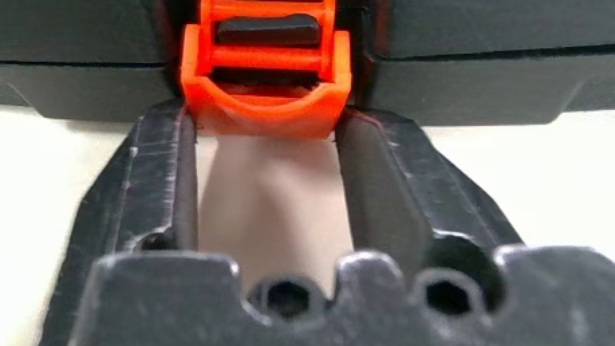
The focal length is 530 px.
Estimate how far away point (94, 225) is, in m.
0.07
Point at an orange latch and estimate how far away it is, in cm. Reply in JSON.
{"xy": [225, 107], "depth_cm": 8.7}
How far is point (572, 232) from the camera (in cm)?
10.5
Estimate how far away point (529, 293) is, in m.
0.06
